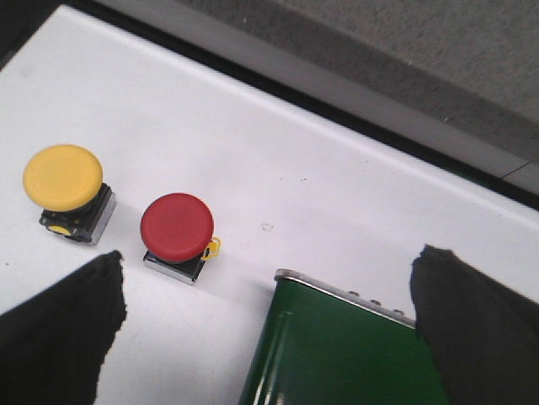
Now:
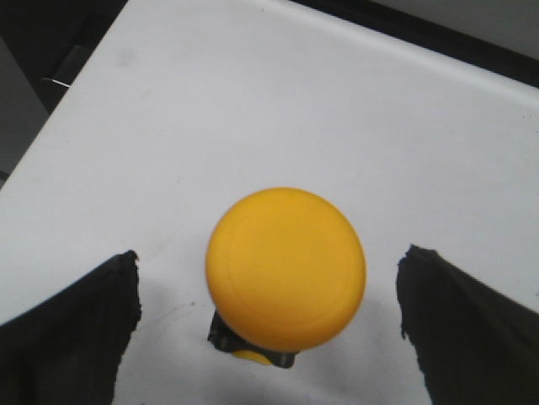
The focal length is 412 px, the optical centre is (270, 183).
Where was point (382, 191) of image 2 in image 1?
[181, 162]
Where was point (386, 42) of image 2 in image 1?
[207, 69]
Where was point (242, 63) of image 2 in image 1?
[103, 76]
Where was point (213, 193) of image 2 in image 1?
hidden
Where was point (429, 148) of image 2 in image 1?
[218, 138]
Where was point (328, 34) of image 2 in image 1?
[167, 60]
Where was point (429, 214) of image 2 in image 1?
[208, 177]
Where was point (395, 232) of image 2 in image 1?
[183, 186]
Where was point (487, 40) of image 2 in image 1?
[271, 73]
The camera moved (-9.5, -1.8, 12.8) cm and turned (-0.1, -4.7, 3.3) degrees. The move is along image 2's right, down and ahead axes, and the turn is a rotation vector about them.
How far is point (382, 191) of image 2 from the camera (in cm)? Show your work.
Same point in image 1: (181, 162)
Lens distortion: small
Without the rotation = (181, 162) rotated by (0.1, 4.7, -3.3) degrees = (215, 166)
Disparity in x = 215 - 382 = -167 px
Pixels from centre = 215 - 270 = -55 px
Depth = (focal length * move right - pixels from centre * move ahead) / disparity = (412 * (-9.5) - (-55) * 12.8) / (-167) = (-3914 - (-704)) / (-167) = -3210 / (-167) = 19.2 cm
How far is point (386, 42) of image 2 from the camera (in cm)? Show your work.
Same point in image 1: (207, 69)
Lens distortion: small
Without the rotation = (207, 69) rotated by (0.1, 4.7, -3.3) degrees = (235, 72)
Disparity in x = 235 - 386 = -151 px
Pixels from centre = 235 - 270 = -35 px
Depth = (focal length * move right - pixels from centre * move ahead) / disparity = (412 * (-9.5) - (-35) * 12.8) / (-151) = (-3914 - (-448)) / (-151) = -3466 / (-151) = 23.0 cm
